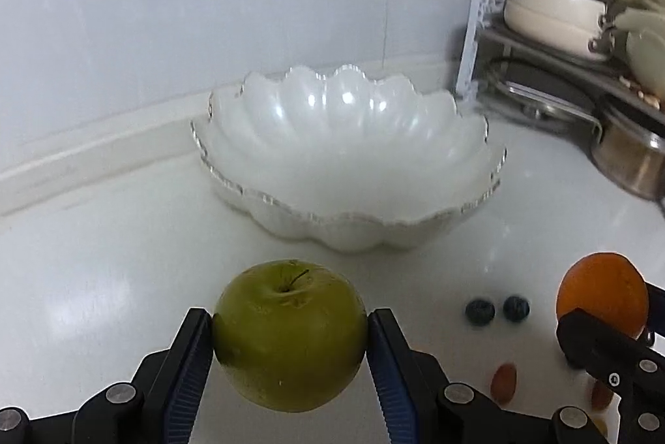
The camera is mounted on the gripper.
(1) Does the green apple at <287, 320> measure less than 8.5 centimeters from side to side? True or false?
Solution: true
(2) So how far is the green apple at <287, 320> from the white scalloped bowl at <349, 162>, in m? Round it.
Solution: Best guess: 0.33 meters.
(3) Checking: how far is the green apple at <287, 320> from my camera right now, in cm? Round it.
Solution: 10 centimeters.
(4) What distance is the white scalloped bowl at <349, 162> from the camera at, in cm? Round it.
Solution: Somewhere near 42 centimeters.
